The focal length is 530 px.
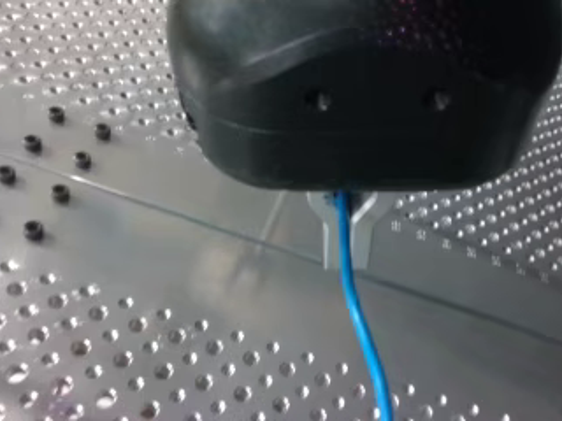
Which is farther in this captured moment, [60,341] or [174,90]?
[174,90]

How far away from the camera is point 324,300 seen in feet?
1.039

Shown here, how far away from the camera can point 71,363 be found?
0.822 feet

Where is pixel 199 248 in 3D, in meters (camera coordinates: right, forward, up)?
(-0.048, 0.316, -0.022)

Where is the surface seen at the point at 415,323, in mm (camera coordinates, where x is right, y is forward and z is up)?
(83, 325, -70)

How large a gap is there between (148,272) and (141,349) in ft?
0.151

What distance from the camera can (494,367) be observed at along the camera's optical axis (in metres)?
0.320

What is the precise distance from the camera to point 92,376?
252 mm

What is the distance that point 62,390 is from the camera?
0.795ft

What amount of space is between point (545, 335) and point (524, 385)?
4.9 cm

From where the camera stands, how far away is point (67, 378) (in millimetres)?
246

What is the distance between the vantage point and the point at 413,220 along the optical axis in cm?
39.0

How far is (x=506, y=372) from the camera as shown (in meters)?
0.321

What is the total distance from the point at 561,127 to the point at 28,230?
0.518m

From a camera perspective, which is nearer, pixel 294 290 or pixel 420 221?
pixel 294 290

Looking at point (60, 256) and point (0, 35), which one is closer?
point (60, 256)

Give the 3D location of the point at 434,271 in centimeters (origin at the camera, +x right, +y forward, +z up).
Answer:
(10.5, 36.1, -4.1)

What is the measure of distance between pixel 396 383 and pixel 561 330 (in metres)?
0.145

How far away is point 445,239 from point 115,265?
230mm

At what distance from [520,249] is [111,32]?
0.361 metres

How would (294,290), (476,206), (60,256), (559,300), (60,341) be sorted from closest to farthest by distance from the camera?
(60,341), (60,256), (294,290), (559,300), (476,206)

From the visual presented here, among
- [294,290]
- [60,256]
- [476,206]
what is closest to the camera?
[60,256]

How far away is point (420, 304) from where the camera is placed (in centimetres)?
33.7
